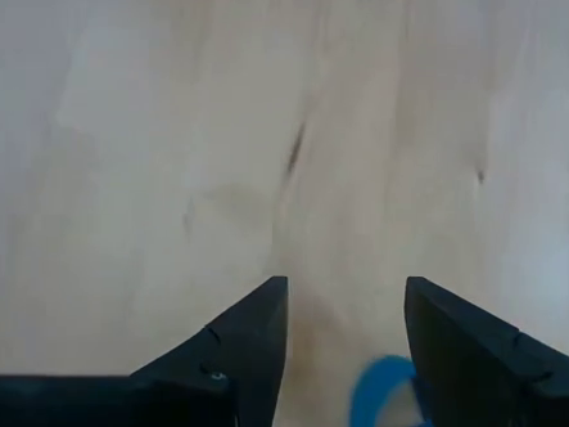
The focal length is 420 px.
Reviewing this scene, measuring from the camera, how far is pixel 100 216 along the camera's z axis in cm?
15.7

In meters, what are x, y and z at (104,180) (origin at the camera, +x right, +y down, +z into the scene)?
(-0.068, -0.012, 0.160)

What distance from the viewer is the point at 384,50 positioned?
194mm

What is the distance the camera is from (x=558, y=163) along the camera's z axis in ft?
0.643

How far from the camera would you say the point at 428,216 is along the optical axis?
0.179m

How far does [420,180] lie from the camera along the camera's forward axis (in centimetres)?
18.2

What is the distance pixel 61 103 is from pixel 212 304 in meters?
0.097

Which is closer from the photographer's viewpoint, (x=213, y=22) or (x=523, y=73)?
(x=213, y=22)

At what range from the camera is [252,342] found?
6.9cm

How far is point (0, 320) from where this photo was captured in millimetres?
144

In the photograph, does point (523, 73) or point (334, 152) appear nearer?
point (334, 152)

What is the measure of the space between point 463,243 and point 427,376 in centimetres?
11.6

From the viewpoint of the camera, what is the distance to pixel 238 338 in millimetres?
70

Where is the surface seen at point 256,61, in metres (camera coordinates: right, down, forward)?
(-0.012, -0.066, 0.182)

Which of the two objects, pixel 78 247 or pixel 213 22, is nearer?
pixel 78 247

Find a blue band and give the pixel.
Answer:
(380,399)

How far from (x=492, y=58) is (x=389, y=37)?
0.054 metres

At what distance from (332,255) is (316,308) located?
22 mm
